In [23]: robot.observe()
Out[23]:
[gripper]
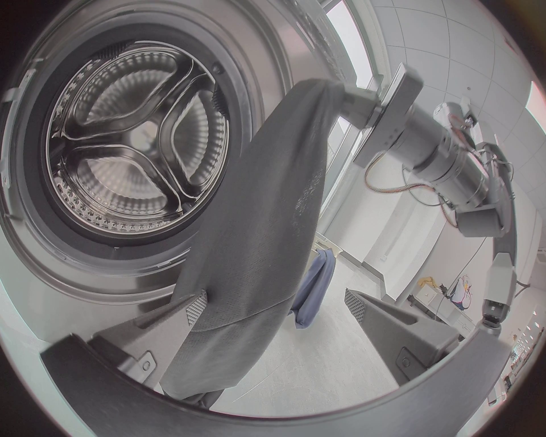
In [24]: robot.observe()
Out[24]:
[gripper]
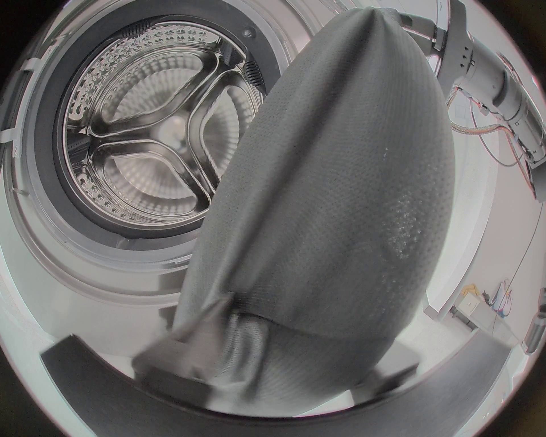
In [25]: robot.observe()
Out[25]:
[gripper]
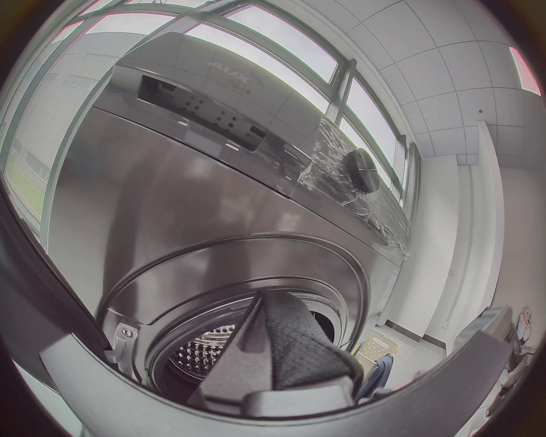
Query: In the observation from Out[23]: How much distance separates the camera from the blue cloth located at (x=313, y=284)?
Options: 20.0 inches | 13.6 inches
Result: 20.0 inches
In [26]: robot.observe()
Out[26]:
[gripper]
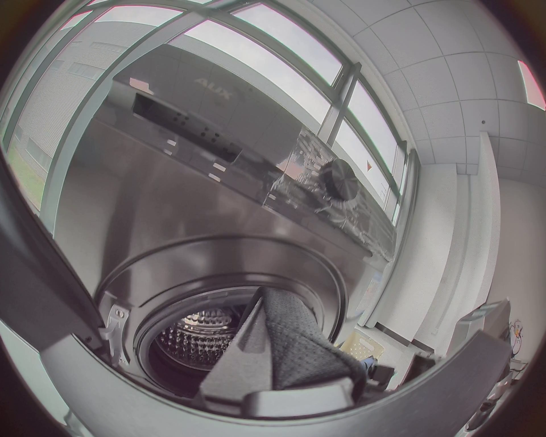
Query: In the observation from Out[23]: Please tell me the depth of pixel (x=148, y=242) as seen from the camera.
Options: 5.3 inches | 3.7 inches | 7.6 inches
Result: 7.6 inches
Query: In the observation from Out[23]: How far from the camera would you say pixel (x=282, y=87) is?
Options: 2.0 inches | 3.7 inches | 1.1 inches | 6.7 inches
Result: 6.7 inches
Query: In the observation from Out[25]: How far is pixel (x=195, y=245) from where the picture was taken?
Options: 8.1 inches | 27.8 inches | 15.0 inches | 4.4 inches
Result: 4.4 inches
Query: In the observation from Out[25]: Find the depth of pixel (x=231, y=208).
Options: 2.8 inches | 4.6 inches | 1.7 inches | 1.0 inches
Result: 4.6 inches
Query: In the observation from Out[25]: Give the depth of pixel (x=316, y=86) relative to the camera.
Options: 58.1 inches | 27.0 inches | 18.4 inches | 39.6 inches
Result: 39.6 inches
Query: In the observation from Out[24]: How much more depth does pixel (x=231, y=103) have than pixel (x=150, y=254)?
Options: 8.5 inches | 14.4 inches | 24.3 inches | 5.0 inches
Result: 8.5 inches
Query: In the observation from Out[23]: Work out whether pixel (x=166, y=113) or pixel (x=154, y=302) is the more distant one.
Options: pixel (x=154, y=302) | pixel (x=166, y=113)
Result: pixel (x=166, y=113)
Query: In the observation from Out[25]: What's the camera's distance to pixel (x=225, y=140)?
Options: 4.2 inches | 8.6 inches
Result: 4.2 inches
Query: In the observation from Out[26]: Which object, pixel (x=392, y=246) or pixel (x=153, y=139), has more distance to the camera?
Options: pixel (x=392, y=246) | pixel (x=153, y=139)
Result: pixel (x=392, y=246)
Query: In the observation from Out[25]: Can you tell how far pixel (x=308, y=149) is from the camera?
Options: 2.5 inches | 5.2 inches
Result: 5.2 inches
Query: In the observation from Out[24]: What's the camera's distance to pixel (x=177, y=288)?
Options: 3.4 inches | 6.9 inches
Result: 6.9 inches
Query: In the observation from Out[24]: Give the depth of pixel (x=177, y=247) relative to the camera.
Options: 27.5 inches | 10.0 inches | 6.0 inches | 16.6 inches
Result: 6.0 inches
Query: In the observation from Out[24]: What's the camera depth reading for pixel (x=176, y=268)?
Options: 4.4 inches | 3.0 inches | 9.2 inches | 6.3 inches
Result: 6.3 inches
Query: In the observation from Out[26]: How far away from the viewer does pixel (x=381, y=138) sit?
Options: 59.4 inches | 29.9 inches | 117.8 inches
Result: 59.4 inches
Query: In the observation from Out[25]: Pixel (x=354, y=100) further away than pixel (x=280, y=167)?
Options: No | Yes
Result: Yes
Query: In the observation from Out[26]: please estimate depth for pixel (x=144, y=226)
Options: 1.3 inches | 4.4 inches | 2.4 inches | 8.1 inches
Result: 4.4 inches
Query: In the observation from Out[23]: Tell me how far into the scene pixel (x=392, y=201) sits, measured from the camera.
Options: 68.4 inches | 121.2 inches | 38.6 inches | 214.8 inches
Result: 68.4 inches
